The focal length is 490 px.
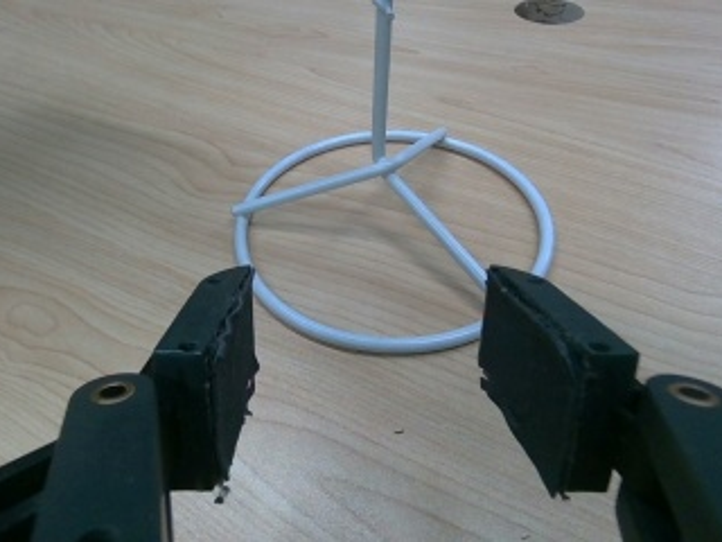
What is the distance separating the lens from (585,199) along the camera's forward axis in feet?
0.750

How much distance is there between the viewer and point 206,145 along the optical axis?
0.265 metres

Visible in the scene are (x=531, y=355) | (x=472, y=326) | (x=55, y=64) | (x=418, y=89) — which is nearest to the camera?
(x=531, y=355)

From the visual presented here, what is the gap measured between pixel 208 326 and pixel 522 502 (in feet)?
0.362

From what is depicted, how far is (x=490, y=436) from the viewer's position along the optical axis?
15.4cm

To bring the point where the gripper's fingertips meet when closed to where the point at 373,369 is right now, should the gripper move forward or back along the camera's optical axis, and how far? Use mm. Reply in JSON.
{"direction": "forward", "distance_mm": 57}

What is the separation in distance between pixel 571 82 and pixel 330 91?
14.5 cm

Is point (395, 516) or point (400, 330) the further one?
point (400, 330)

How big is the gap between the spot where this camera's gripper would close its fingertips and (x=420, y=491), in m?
0.067

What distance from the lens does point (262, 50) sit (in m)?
0.346

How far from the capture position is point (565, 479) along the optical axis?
0.076m

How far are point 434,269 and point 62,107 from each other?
264 mm

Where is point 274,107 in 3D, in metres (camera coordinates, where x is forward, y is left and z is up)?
(0.292, 0.053, 0.099)

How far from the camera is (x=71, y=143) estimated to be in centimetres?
27.2

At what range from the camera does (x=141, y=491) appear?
0.161 feet

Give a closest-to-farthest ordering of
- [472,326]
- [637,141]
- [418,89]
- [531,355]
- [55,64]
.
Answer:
[531,355]
[472,326]
[637,141]
[418,89]
[55,64]

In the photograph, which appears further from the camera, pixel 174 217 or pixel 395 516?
pixel 174 217

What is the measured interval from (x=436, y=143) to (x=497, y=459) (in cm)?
16.0

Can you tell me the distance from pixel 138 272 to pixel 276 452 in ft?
0.337

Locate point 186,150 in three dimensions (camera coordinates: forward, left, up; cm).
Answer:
(26.4, 9.6, 6.7)

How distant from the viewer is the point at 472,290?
0.635 ft

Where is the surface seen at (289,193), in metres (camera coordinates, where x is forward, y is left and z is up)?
(0.211, 0.031, 0.034)

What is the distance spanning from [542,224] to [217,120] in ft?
0.620

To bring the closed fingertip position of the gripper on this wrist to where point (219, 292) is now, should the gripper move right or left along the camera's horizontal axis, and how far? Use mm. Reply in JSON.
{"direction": "left", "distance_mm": 27}

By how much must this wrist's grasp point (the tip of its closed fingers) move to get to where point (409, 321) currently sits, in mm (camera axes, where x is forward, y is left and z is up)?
(71, -17, -12)

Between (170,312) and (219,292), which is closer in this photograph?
(219,292)

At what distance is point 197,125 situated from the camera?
28.0cm
